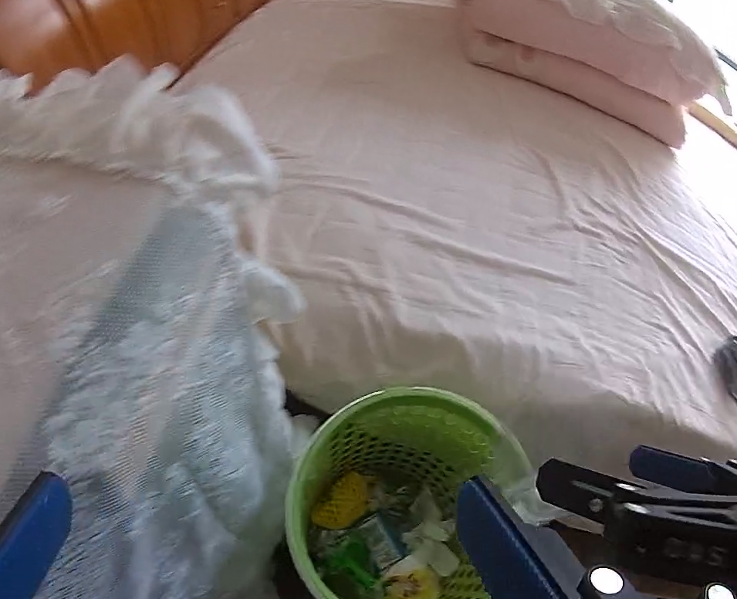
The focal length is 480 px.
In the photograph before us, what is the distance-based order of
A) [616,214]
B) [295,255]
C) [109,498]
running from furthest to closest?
[616,214]
[295,255]
[109,498]

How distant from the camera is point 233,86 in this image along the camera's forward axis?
0.859 meters

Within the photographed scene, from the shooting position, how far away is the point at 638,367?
0.612 meters

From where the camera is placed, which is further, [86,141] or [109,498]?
[86,141]

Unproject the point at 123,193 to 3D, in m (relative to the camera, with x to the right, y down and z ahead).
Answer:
(-0.136, -0.064, 0.241)

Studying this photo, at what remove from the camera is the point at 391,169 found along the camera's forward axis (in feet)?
2.520

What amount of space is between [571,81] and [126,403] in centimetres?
120.1

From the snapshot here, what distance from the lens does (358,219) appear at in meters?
0.684

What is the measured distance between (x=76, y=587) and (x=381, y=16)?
54.41 inches

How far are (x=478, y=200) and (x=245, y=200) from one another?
0.539 metres

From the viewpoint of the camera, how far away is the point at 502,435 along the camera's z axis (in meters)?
0.496

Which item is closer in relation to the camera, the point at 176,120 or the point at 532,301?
the point at 176,120

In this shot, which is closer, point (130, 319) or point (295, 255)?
point (130, 319)

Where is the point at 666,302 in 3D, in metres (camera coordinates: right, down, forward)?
(0.527, -0.011, 0.715)

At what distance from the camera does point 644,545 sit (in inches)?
4.80

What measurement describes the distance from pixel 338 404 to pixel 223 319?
328 mm

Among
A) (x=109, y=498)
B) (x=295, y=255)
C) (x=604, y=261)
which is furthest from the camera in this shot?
(x=604, y=261)

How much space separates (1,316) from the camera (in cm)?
18.6

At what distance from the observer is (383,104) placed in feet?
2.914

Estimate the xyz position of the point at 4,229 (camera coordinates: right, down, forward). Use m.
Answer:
(-0.209, -0.049, 0.218)

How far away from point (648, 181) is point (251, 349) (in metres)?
0.995

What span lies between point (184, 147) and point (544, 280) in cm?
56.2

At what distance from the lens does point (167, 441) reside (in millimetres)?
238
